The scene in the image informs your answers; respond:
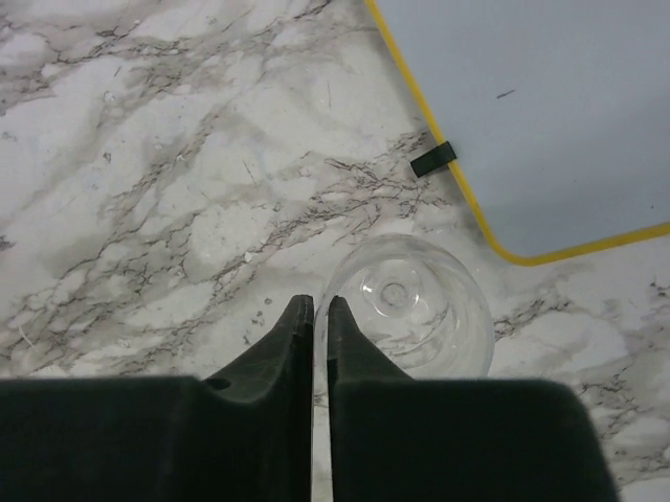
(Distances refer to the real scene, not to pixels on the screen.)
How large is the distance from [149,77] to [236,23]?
0.078 meters

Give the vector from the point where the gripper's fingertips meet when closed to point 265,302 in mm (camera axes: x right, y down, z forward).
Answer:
(-50, 18, 167)

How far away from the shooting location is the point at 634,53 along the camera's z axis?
0.185m

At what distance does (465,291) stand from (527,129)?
125mm

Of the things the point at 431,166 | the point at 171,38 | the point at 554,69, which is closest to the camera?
the point at 554,69

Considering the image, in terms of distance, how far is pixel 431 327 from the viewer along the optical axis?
30.9 cm

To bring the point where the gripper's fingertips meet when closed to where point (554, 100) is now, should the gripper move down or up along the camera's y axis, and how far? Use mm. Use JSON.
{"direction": "up", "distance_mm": 102}

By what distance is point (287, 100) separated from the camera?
306 mm

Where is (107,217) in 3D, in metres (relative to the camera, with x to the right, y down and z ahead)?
(-0.179, -0.029, 0.316)

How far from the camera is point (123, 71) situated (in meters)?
0.309

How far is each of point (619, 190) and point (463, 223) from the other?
11.0 cm

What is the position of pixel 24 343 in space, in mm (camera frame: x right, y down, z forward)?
(-252, 72, 325)

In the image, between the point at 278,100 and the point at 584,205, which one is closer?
the point at 584,205

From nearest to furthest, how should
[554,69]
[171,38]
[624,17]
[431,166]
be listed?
[624,17]
[554,69]
[431,166]
[171,38]

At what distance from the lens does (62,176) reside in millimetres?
315

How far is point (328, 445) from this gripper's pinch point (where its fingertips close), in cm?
9.8

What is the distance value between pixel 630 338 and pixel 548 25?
23.8cm

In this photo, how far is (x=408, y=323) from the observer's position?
308mm

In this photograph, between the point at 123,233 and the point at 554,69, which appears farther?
the point at 123,233

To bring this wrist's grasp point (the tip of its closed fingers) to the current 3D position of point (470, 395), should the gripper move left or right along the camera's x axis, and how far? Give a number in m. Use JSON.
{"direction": "right", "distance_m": 0.016}

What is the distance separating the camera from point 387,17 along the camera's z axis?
0.887 ft

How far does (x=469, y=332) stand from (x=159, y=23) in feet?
1.081

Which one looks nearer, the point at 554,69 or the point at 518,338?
the point at 554,69

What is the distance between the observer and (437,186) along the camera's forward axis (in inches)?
12.05

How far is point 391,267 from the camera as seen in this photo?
0.304 meters

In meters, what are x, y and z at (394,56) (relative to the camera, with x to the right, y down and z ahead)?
(0.038, -0.134, 0.278)

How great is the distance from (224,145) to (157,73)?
75mm
